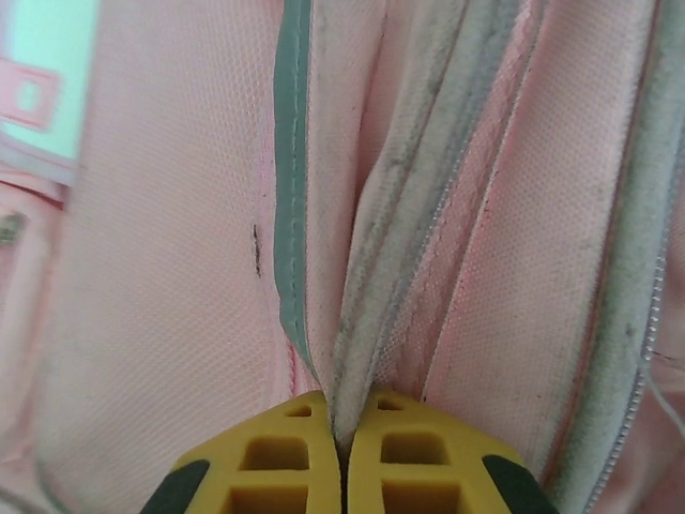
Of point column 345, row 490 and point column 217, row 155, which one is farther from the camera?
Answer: point column 217, row 155
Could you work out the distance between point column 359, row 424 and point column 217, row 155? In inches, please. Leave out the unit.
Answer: 4.0
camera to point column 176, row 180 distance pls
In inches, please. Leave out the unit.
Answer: 5.7
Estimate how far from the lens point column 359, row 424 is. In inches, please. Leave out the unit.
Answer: 2.9
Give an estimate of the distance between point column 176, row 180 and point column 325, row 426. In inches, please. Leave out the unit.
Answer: 4.2
